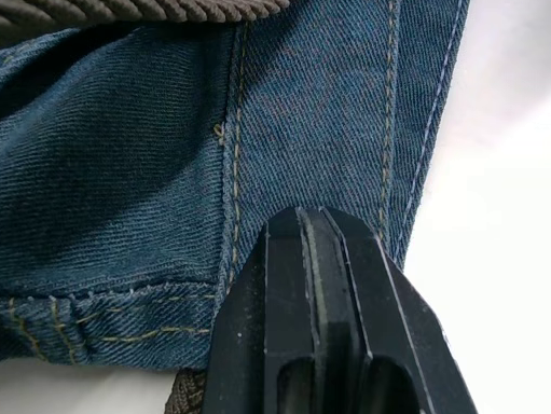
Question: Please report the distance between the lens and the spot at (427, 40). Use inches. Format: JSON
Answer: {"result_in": 4.3}

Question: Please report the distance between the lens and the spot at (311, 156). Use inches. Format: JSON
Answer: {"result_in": 3.8}

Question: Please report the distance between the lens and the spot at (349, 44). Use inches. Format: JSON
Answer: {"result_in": 4.0}

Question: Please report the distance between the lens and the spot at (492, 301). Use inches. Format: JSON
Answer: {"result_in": 4.0}

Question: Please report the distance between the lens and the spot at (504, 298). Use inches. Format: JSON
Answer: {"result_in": 4.1}

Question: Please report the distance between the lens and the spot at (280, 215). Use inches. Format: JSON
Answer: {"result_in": 3.3}

